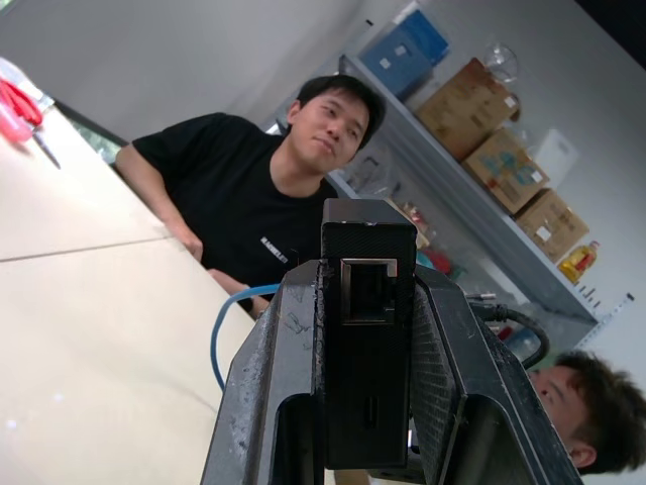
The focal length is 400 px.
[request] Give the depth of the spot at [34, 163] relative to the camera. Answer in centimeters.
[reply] 46.5
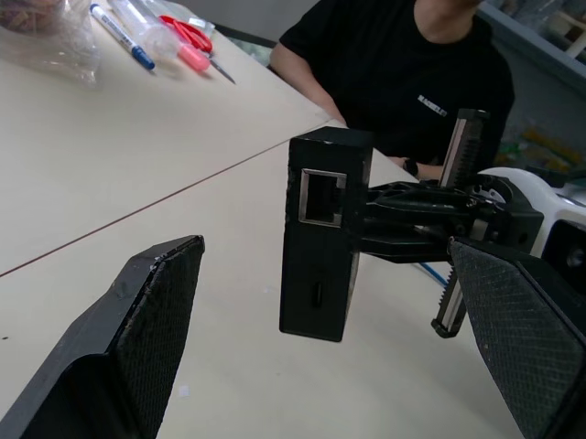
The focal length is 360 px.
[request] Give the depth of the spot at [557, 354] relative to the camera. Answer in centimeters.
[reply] 6.0
